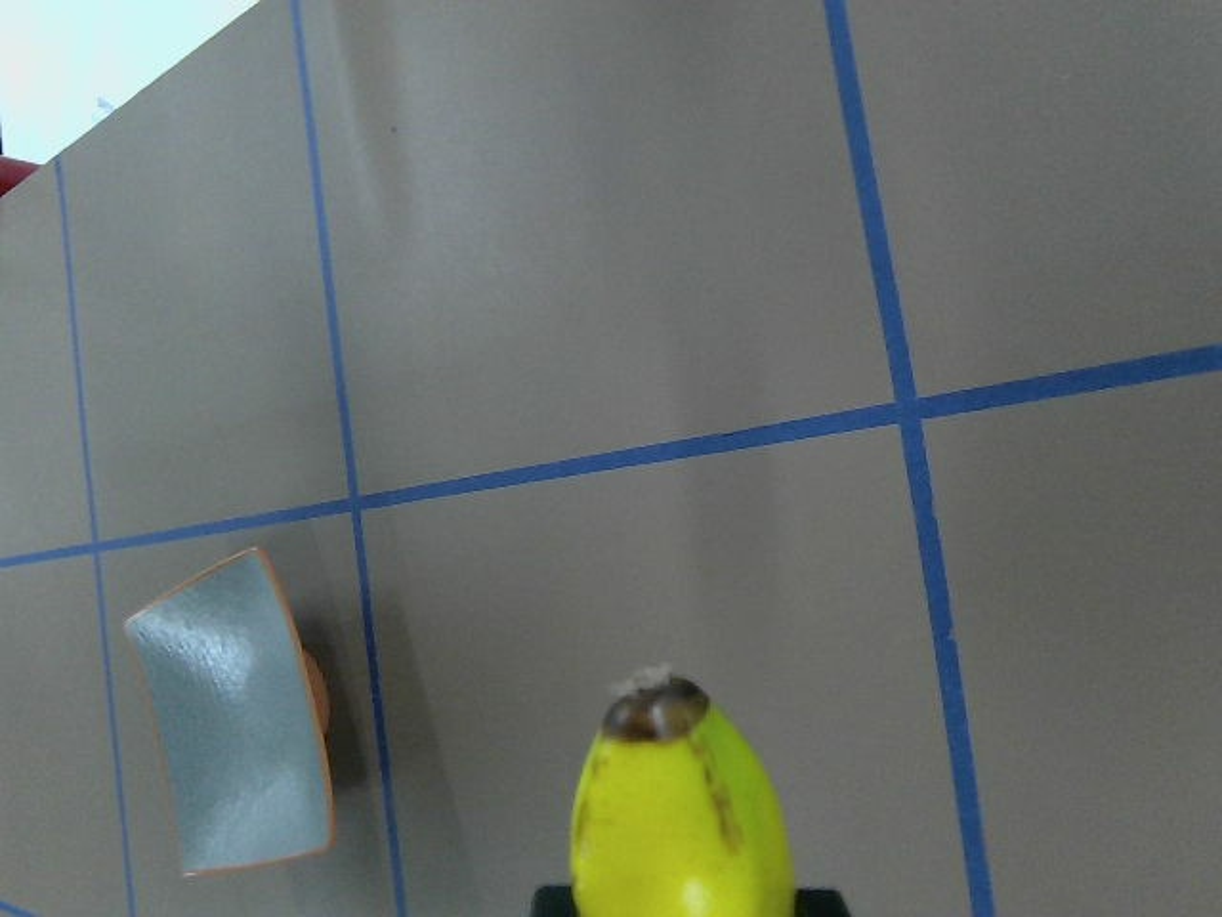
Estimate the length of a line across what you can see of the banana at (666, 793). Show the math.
True size: about 3.2 cm
Edge pixels: (577, 793), (774, 793)
Size in the image = 774 - 577 = 197 px
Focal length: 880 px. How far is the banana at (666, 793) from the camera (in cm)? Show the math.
Depth = focal length * true size / size in the image = 880 * 3.2 / 197 = 14.3 cm
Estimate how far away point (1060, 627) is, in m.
0.369
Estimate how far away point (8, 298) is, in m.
0.946
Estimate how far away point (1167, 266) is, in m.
0.345
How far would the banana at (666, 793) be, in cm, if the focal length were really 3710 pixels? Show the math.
Depth = focal length * true size / size in the image = 3710 * 3.2 / 197 = 60.3 cm
